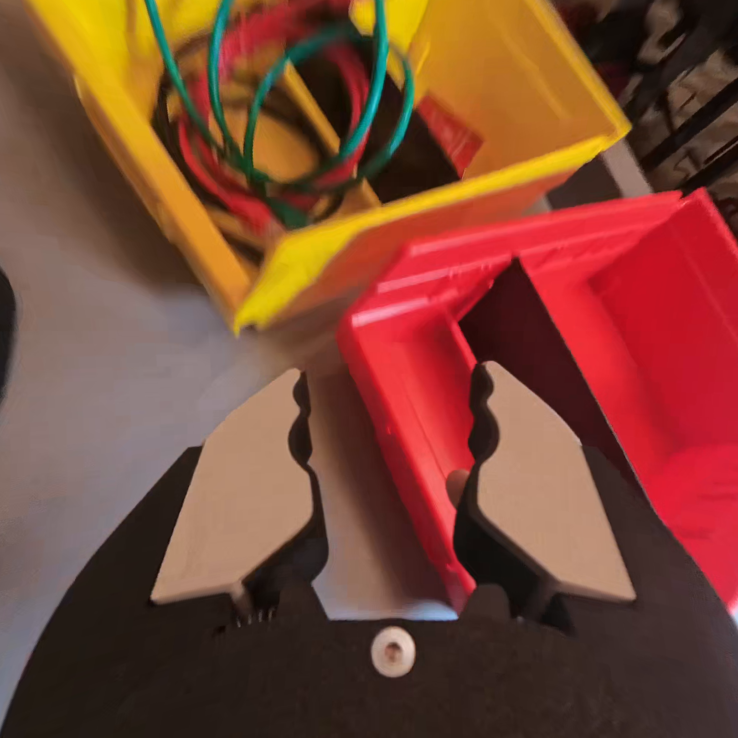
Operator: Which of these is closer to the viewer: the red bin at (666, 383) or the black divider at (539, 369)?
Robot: the black divider
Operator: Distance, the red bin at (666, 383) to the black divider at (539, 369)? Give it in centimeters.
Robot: 19.3 cm
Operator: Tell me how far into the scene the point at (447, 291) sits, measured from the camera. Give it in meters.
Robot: 0.213 m
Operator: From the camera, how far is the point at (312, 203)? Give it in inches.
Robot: 10.1 in
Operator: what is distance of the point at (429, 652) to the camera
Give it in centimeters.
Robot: 4.6 cm
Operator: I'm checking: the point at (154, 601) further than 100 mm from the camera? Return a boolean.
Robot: false
